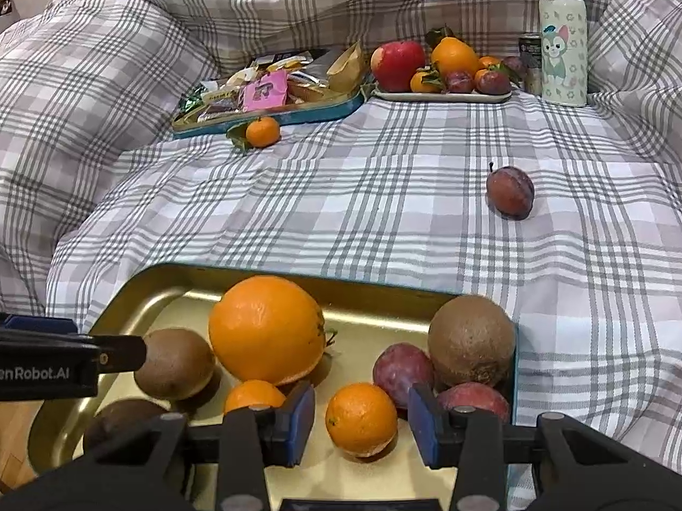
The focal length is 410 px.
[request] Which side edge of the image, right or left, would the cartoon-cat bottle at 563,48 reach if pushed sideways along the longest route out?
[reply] left
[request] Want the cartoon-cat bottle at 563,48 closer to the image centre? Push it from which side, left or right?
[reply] right
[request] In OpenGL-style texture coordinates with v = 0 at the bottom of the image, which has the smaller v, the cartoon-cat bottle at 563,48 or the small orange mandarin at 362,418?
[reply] the small orange mandarin
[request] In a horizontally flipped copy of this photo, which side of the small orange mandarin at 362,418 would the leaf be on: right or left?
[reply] right
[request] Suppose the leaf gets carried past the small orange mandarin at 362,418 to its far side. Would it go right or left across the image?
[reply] right
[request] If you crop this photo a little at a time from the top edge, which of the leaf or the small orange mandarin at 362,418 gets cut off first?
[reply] the leaf
